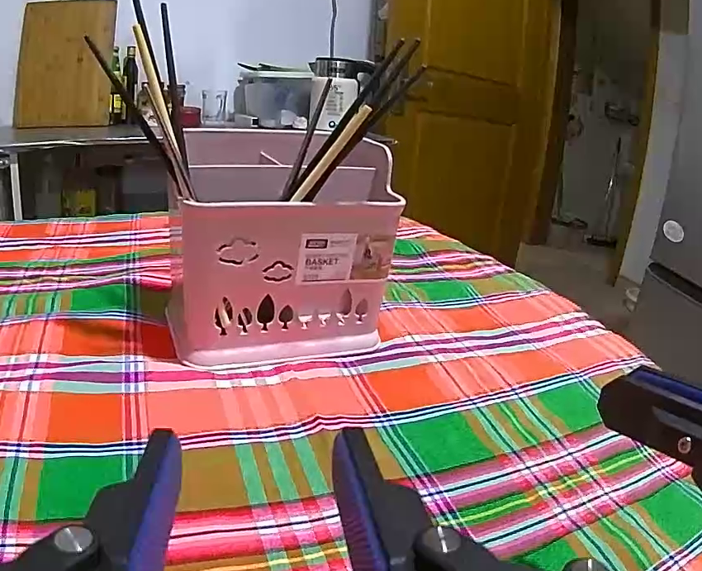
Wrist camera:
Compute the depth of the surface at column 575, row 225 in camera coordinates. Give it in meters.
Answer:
~3.680 meters
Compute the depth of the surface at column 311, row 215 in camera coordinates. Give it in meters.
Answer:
~0.304 meters
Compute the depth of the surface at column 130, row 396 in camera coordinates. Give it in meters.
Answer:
~0.270 meters
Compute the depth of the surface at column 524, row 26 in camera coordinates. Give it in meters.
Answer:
~1.786 meters
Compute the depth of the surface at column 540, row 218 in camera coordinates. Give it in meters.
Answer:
~3.441 meters
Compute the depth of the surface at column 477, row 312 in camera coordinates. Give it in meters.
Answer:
~0.443 meters
